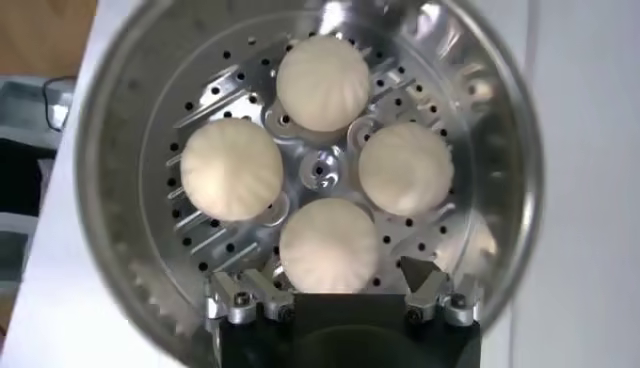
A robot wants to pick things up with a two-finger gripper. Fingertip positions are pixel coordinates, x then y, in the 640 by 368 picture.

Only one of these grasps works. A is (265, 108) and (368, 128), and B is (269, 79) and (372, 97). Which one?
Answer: B

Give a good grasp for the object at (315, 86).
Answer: [[269, 70], [373, 108]]

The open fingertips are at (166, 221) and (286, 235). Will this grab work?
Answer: No

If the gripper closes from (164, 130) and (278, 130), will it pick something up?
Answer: No

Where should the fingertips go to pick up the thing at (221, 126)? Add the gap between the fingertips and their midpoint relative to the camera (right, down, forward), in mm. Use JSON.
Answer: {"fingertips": [[183, 207], [284, 139]], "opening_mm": 90, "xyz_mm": [-67, -12, 250]}

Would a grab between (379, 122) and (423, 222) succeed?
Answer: Yes

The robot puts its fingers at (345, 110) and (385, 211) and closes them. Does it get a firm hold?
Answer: No

